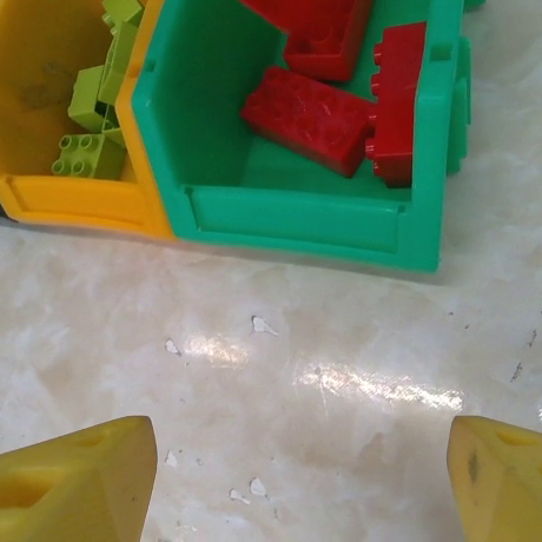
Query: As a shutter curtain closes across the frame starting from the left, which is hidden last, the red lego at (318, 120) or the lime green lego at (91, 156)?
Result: the red lego
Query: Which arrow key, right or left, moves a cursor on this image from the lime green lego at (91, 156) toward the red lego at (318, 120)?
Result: right
